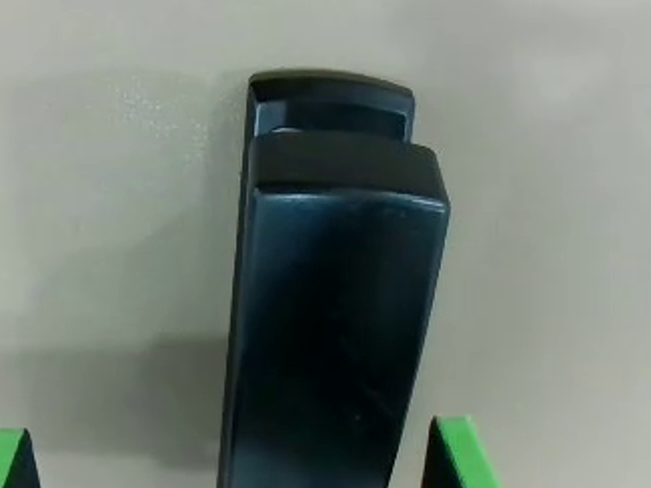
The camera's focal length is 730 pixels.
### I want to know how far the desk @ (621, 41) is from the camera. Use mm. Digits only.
145

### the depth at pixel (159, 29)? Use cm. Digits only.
13.7

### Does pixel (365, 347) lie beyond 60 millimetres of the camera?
Yep

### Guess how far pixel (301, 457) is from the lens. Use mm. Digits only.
117

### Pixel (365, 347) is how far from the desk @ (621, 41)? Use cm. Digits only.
9.1

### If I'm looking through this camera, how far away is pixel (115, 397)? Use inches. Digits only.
6.4

